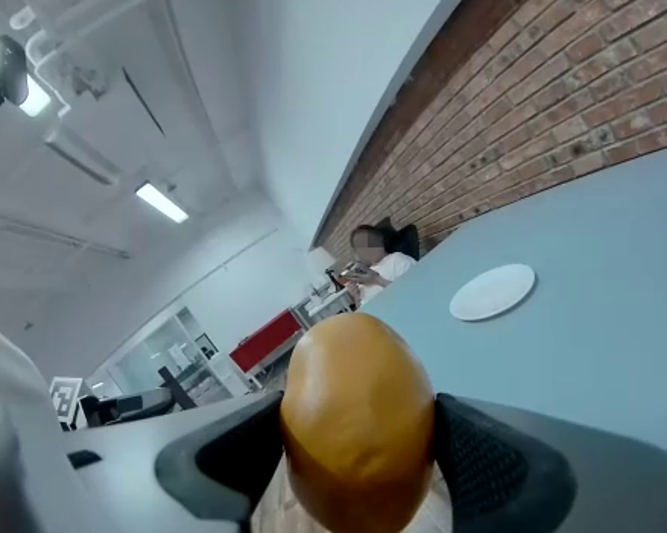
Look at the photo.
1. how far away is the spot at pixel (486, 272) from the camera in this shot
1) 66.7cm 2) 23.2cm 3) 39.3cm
3
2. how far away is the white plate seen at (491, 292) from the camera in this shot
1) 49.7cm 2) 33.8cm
2
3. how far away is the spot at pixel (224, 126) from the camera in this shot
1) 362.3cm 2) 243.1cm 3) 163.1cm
2
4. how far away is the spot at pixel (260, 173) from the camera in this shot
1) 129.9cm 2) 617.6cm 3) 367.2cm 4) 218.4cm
3
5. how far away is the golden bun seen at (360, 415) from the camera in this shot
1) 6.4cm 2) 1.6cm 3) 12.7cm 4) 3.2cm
1
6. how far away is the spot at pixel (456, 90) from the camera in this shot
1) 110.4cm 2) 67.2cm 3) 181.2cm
2
